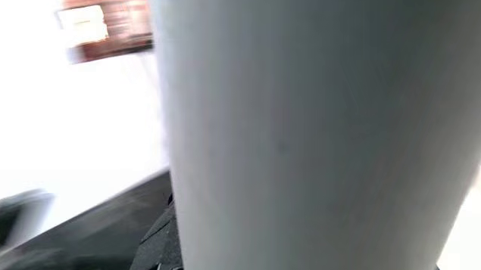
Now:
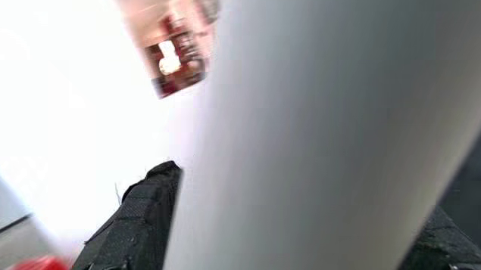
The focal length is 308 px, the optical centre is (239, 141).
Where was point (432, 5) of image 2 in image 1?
out of view
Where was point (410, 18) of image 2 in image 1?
out of view
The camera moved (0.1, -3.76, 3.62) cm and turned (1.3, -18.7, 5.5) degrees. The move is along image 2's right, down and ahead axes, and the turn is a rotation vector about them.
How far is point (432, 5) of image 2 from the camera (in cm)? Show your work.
Match in image 1: out of view, so can't triangulate
Depth ≈ 3.5 cm
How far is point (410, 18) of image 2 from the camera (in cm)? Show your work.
Match in image 1: out of view, so can't triangulate
Depth ≈ 3.5 cm
